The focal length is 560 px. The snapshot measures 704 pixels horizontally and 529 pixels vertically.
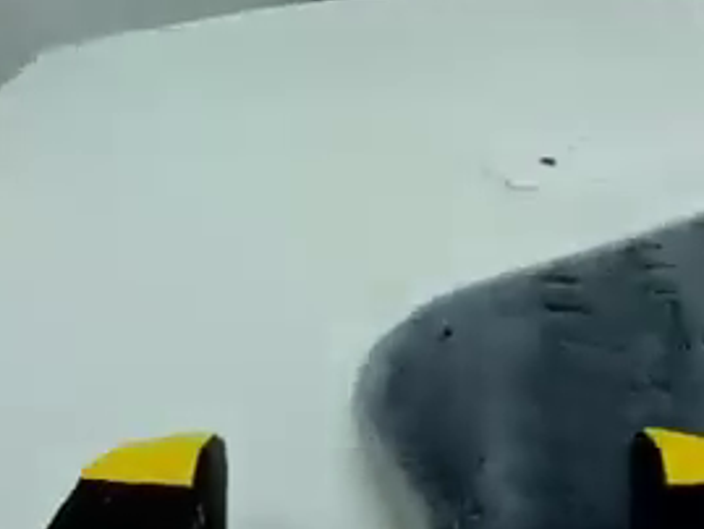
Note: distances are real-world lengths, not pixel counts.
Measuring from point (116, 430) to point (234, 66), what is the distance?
0.425m

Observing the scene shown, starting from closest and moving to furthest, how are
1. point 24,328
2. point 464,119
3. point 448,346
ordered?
point 448,346 < point 24,328 < point 464,119

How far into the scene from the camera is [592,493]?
0.126m

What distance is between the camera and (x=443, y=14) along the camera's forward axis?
64.9cm

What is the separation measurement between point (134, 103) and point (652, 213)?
42.3 cm

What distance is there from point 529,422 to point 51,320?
202mm

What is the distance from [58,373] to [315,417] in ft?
0.354

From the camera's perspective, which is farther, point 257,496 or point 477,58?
point 477,58

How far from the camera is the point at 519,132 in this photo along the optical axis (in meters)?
0.334

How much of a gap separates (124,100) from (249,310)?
0.340 metres

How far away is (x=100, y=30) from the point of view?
2098 millimetres

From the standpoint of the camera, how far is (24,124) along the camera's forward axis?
1.485 ft

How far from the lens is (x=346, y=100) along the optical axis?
0.406 metres

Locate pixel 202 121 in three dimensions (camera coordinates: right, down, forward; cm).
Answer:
(-11.4, -10.4, 39.7)

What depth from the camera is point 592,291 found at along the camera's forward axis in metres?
0.194

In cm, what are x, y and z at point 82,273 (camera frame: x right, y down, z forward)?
(-13.4, 0.8, 25.2)

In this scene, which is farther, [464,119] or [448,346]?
[464,119]

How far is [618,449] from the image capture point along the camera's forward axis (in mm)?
137

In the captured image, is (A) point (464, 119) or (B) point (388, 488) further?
(A) point (464, 119)

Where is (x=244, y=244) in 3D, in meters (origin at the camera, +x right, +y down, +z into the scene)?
(-0.051, -0.009, 0.259)

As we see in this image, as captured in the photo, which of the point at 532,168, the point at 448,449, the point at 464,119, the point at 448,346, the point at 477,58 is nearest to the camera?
the point at 448,449

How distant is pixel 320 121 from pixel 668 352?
11.01 inches

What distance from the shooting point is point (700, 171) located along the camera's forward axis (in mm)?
274
